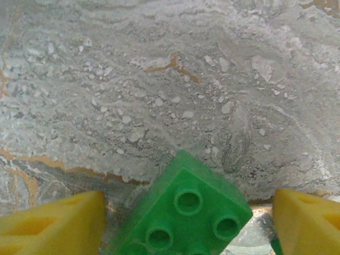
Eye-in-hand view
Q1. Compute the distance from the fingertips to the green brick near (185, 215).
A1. I'd put it at 1 inch.

